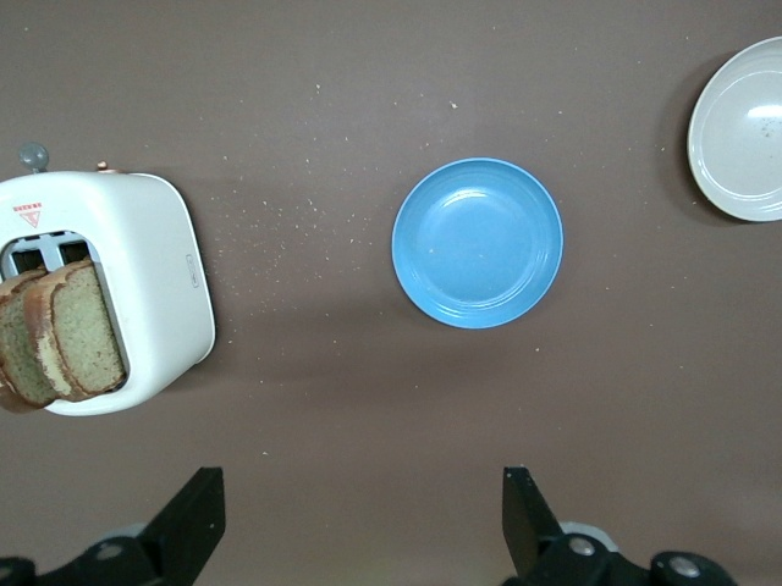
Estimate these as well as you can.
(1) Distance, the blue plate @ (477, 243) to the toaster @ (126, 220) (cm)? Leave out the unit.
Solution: 36.7
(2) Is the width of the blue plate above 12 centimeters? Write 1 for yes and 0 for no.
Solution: 1
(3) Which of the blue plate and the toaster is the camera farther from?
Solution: blue plate
